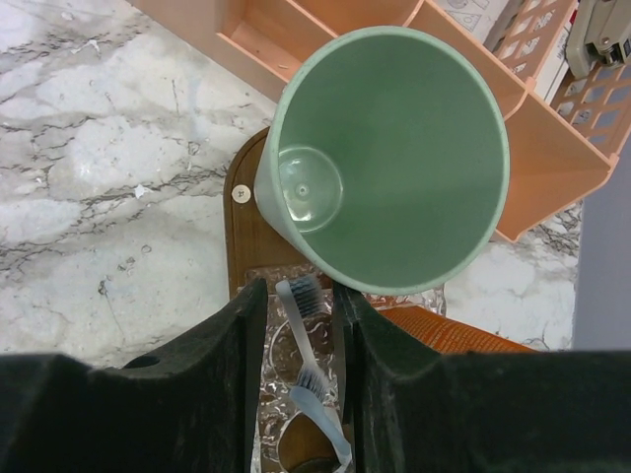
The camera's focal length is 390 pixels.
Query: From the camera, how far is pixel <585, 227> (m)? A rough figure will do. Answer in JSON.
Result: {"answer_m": 0.39}
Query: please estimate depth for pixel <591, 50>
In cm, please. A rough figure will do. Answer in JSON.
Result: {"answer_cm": 29}
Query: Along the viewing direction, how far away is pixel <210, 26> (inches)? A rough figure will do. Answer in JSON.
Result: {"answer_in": 8}
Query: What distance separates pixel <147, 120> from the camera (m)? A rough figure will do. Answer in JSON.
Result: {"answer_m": 0.24}
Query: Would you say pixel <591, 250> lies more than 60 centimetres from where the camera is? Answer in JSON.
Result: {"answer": false}
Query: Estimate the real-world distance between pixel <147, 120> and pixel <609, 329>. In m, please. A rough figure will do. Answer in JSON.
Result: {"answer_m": 0.44}
